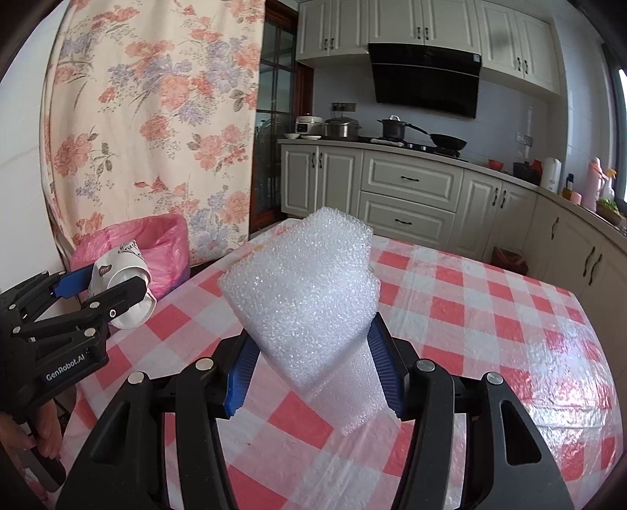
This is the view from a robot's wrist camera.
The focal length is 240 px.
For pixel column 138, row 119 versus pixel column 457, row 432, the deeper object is pixel column 138, row 119.
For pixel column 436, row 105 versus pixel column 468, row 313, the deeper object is pixel column 436, row 105.
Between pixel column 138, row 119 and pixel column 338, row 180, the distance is 63 inches.
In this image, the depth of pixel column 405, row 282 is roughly 15 inches.
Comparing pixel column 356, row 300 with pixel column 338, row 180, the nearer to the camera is pixel column 356, row 300.
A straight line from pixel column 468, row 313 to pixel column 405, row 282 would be 5 inches long.
